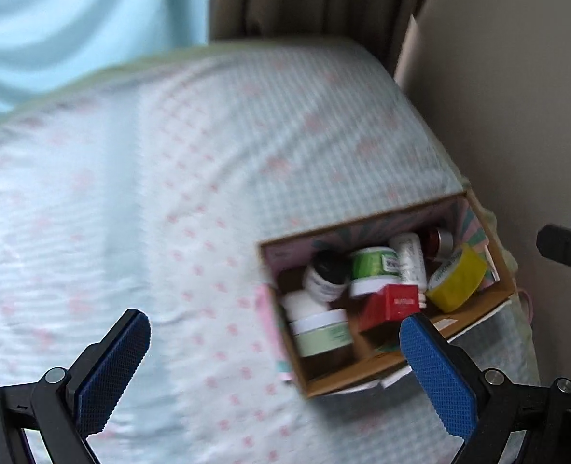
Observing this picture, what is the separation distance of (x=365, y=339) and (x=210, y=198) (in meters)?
0.306

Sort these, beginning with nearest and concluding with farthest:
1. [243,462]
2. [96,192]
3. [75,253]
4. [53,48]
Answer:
[243,462] → [75,253] → [96,192] → [53,48]

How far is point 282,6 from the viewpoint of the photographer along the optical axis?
2.012ft

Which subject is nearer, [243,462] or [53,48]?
[243,462]

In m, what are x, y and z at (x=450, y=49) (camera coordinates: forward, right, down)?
(0.581, 0.434, -0.472)

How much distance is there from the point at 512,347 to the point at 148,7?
1.198 meters

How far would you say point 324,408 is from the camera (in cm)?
33.2

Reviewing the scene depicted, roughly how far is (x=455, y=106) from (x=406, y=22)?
0.277 metres

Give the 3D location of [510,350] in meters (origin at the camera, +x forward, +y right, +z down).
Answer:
(0.365, 0.381, 0.200)

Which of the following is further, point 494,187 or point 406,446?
point 494,187

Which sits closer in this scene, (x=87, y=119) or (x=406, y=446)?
(x=406, y=446)

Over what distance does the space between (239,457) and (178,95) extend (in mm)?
630

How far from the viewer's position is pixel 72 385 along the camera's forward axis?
0.195 feet

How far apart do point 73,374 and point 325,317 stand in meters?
0.282

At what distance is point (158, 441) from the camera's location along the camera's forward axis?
290mm

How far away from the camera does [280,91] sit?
55.5cm

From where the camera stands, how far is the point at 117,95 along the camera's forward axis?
1.694ft

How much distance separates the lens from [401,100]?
57.8 centimetres

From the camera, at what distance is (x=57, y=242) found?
15.17 inches

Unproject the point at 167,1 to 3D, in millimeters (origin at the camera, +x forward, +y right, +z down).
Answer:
(635, -344, -686)

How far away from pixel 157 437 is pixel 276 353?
0.202 meters

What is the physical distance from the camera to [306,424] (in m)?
0.322

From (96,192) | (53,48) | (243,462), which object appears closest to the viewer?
(243,462)
